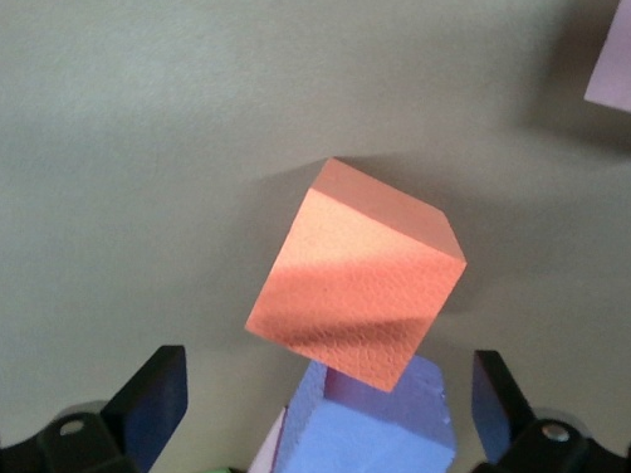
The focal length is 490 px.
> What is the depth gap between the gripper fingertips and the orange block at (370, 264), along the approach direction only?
Approx. 0.6 centimeters.
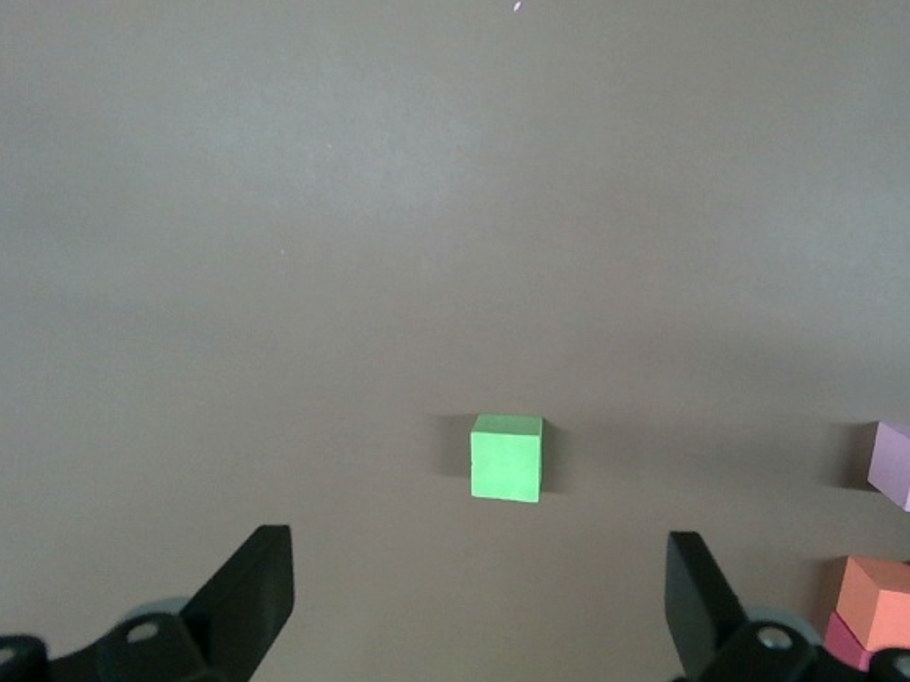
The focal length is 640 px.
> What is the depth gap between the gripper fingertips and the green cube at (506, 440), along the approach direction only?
Approx. 37.5 centimeters.
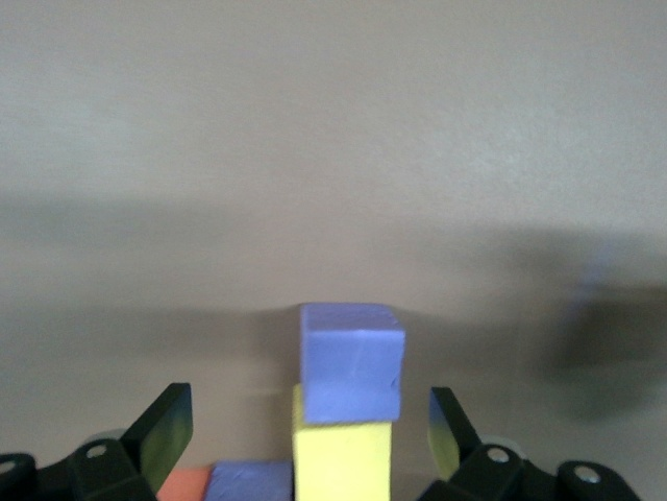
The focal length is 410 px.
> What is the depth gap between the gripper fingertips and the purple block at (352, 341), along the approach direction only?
Approx. 7.3 centimeters.
